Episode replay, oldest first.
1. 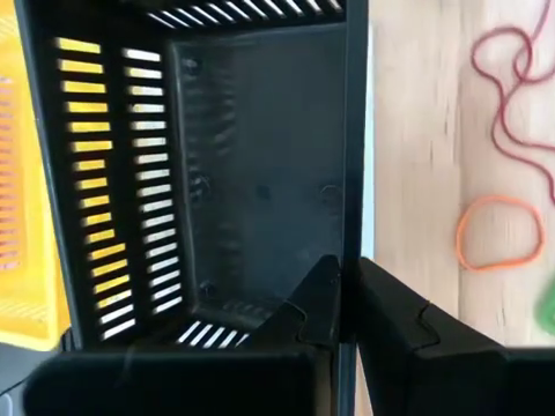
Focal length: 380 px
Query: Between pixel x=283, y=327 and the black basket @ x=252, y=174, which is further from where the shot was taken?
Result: The black basket @ x=252, y=174.
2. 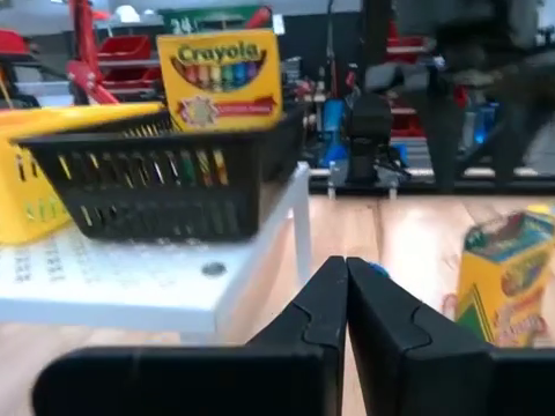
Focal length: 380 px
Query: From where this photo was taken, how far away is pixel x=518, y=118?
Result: Approximately 0.229 m.
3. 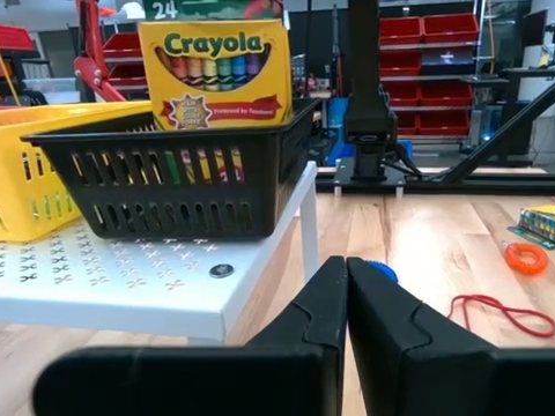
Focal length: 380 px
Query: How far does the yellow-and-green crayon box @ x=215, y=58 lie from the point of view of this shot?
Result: Approximately 0.204 m.
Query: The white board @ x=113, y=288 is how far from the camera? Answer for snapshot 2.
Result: Approximately 0.151 m.
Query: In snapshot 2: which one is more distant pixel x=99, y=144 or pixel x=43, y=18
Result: Pixel x=43, y=18.
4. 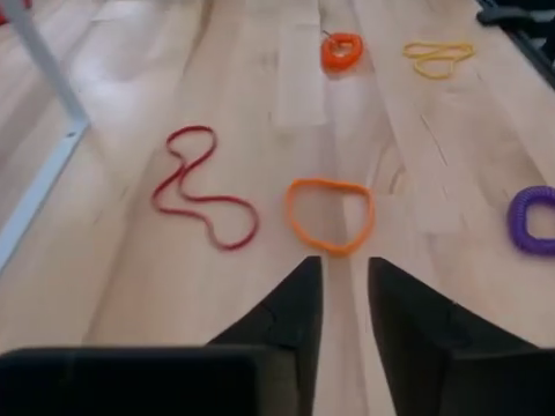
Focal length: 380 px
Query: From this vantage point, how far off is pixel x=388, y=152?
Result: Approximately 0.270 m.
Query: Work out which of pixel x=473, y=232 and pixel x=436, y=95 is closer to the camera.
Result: Pixel x=473, y=232.
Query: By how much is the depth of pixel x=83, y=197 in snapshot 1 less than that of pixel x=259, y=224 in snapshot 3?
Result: 0.026 m.
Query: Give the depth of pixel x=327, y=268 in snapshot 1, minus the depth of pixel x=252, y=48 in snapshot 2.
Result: -0.126 m.
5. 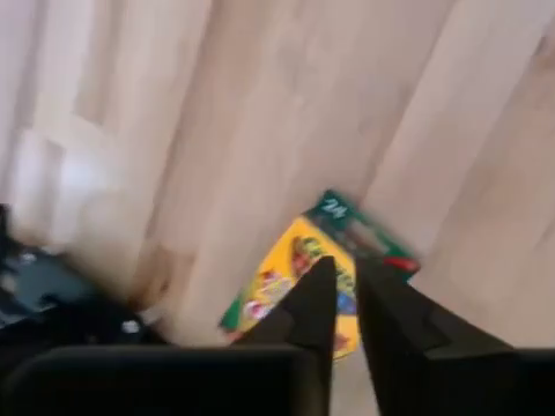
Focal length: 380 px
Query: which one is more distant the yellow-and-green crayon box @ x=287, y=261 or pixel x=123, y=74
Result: Pixel x=123, y=74.
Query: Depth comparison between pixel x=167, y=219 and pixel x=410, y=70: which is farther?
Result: Pixel x=167, y=219.
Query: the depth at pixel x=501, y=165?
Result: Approximately 0.182 m.
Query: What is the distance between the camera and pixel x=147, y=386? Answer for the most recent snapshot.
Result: Approximately 0.037 m.
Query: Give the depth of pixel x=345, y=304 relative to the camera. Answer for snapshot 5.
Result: Approximately 0.200 m.
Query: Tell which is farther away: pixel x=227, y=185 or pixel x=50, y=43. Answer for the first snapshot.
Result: Pixel x=227, y=185.
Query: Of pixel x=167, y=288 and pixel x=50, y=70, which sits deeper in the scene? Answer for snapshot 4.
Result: Pixel x=50, y=70.
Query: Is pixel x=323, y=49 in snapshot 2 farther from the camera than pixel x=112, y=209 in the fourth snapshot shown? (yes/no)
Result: Yes.
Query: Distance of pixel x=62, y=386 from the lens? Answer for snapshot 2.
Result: Approximately 0.037 m.
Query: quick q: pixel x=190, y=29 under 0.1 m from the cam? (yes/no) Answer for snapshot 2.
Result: No.
